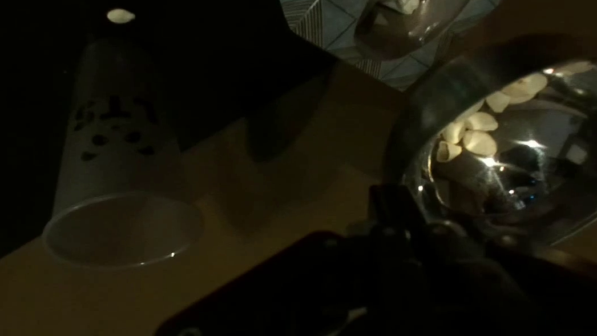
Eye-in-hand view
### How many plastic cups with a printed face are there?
There is one cup with a printed face.

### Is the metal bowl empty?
No, there are pale pieces in it.

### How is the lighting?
Very dim, with a few bright reflections.

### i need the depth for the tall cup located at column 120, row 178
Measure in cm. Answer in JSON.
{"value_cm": 25.5}

